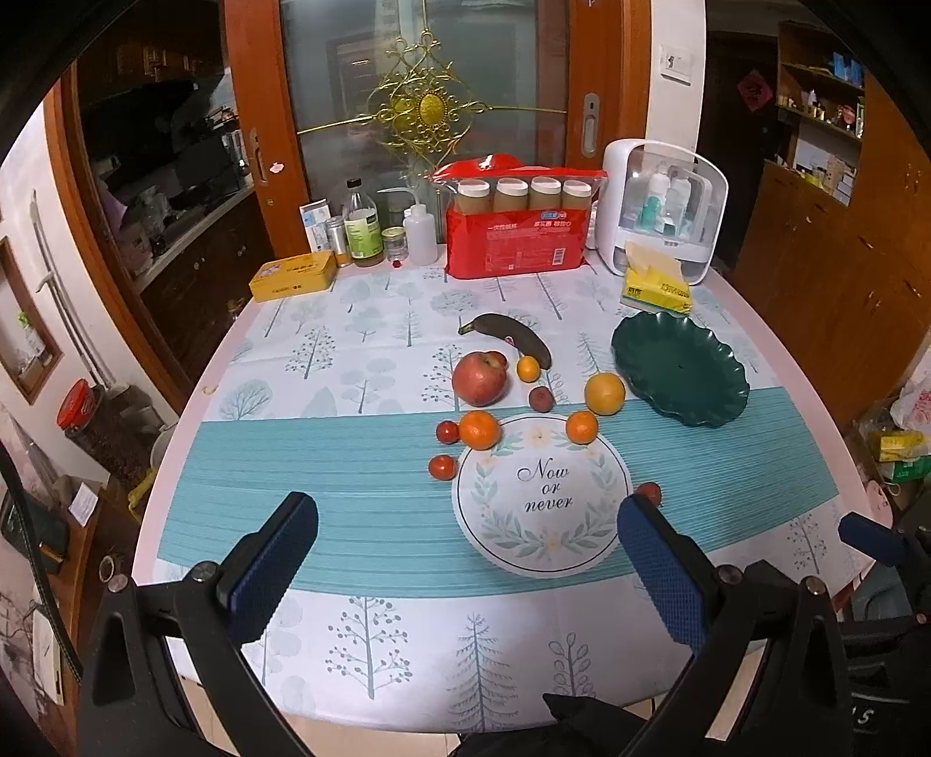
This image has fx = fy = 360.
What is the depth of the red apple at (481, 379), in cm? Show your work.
True size ≈ 6.6 cm
Edge pixels: (451, 379), (506, 379)
Size in pixels = 506 - 451 = 55 px
Depth = focal length · true size / size in pixels = 360 · 6.6 / 55 = 43.2 cm
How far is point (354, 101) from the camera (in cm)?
54.7
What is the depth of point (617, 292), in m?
0.632
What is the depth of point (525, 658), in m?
0.254
